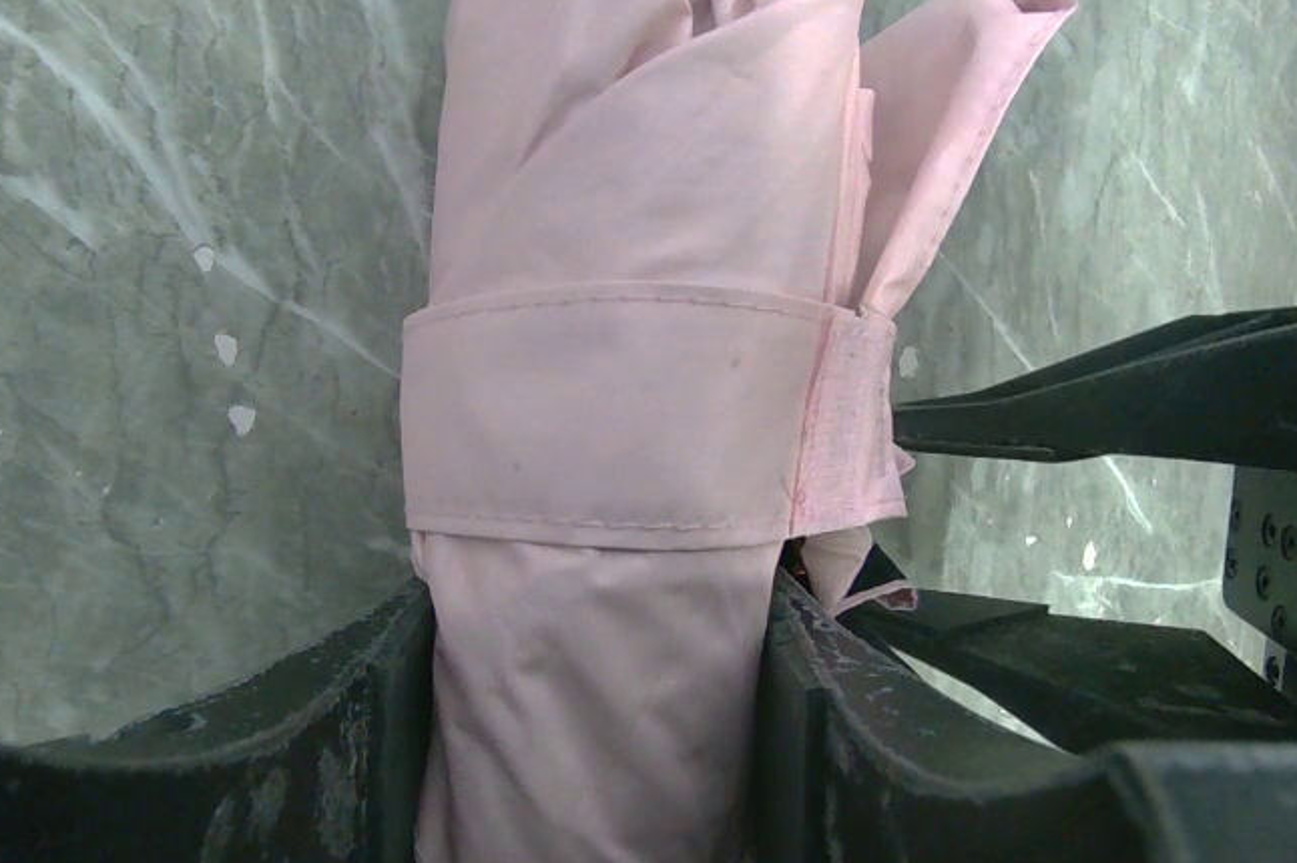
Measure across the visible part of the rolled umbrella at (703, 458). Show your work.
Physical span ≈ 7.4 cm
Edges: (400, 416), (901, 486)
Span in pixels = √((901 − 400)² + (486 − 416)²) = 506 px
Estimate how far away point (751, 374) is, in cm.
10.1
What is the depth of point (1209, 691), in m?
0.140
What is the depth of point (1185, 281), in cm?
26.5
